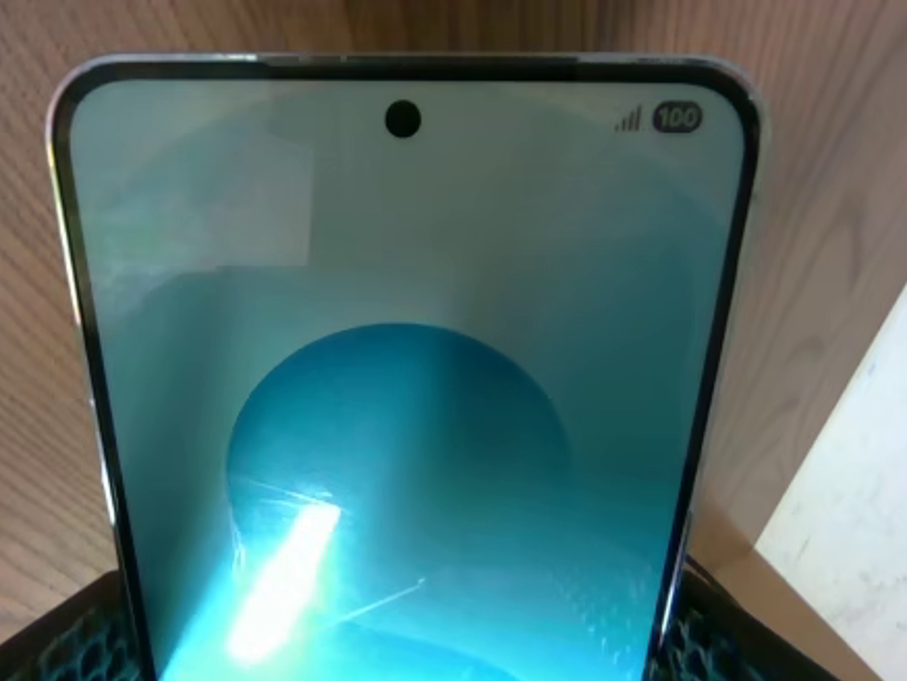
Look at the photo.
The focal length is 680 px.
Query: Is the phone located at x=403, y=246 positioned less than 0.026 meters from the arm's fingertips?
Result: No.
